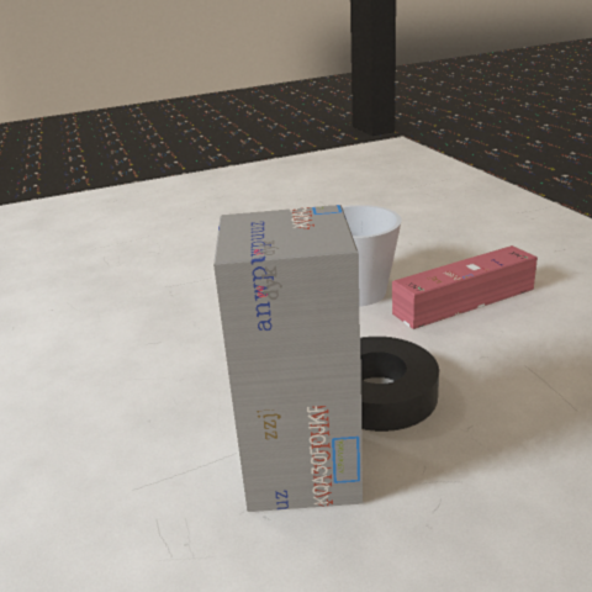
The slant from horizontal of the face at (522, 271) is 90°.
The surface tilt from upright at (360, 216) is 9°.
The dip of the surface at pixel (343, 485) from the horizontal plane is 90°.
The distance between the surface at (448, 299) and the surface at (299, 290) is 8.7 in.
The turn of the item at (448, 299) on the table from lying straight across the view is 27°.
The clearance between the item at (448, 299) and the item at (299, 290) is 4.5 in.
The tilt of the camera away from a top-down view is 62°.
